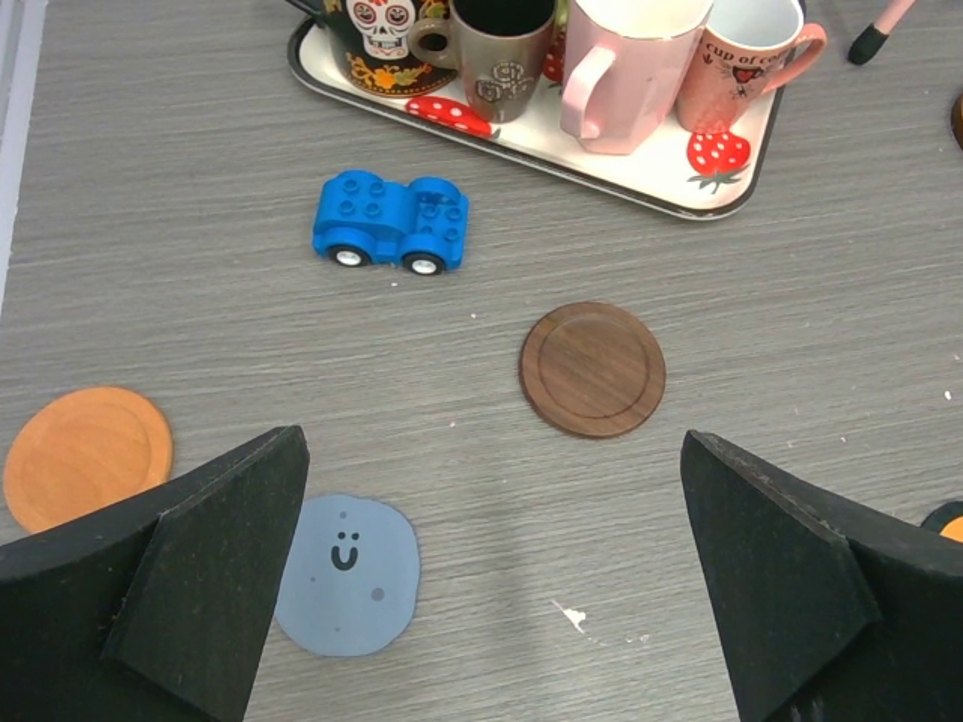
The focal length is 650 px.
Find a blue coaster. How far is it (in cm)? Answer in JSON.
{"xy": [351, 572], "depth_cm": 35.1}
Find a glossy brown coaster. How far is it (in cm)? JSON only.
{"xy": [590, 349], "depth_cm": 40.4}
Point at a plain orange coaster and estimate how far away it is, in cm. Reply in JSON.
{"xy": [89, 455], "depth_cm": 36.4}
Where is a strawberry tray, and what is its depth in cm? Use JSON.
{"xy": [688, 173], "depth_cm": 46.2}
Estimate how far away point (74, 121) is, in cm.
45.8
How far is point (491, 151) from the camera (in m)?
0.453
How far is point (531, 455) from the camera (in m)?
0.382
